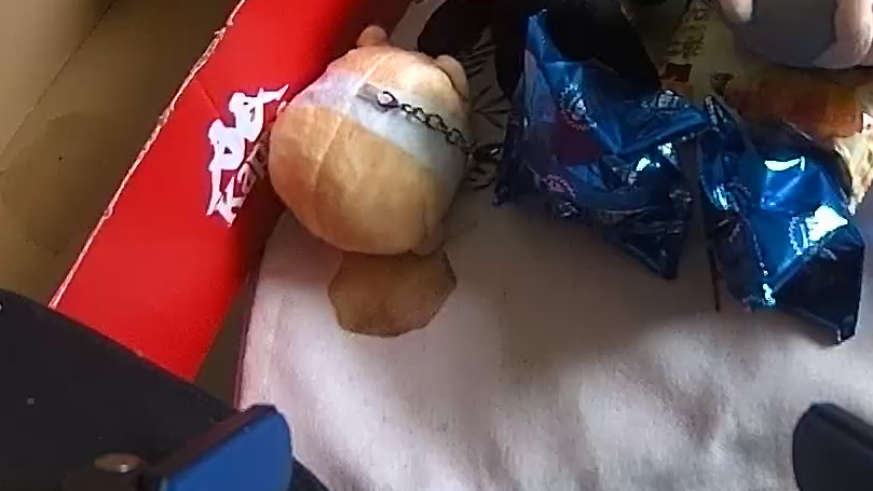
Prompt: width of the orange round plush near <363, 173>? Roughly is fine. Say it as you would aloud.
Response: eight centimetres

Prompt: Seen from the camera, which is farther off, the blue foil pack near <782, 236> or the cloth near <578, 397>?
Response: the cloth

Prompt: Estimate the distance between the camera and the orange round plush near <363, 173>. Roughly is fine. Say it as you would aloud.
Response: thirty-two centimetres

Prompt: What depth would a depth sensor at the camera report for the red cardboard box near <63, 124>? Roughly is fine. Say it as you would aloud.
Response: forty-three centimetres

